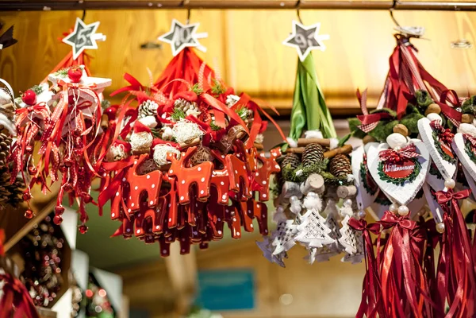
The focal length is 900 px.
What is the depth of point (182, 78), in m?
1.537
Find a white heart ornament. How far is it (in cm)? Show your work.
Position in the image: (408, 185)
Opposite edges: (369, 170), (425, 175)
Size in the image = sqrt((425 - 369)**2 + (175 - 170)**2) = 56 px
Actual size ~ 8.9 cm
Depth = focal length * actual size / size in the image = 900 * 8.9 / 56 = 143.0 cm
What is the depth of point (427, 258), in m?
1.459
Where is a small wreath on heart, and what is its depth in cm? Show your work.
Position in the image: (399, 170)
Opposite edges: (378, 174), (420, 168)
Size in the image = sqrt((420 - 378)**2 + (174 - 168)**2) = 42 px
Actual size ~ 6.7 cm
Depth = focal length * actual size / size in the image = 900 * 6.7 / 42 = 143.6 cm
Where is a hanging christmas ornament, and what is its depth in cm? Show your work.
Position in the image: (311, 168)
Opposite edges: (306, 27), (313, 261)
Size in the image = sqrt((313 - 306)**2 + (261 - 27)**2) = 234 px
Actual size ~ 38.3 cm
Depth = focal length * actual size / size in the image = 900 * 38.3 / 234 = 147.3 cm
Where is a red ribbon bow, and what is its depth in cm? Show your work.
Position in the image: (399, 154)
Opposite edges: (379, 157), (419, 153)
Size in the image = sqrt((419 - 379)**2 + (157 - 153)**2) = 40 px
Actual size ~ 6.3 cm
Depth = focal length * actual size / size in the image = 900 * 6.3 / 40 = 141.8 cm
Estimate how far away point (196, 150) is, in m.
1.380
